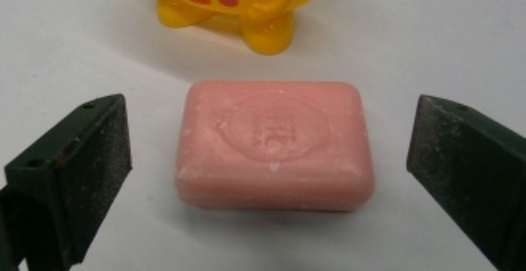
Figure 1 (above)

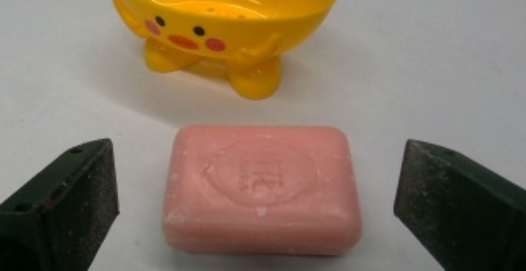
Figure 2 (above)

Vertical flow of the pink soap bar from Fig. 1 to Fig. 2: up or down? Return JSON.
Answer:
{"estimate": "down"}
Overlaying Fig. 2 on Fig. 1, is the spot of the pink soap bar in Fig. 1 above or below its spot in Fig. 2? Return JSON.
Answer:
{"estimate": "above"}
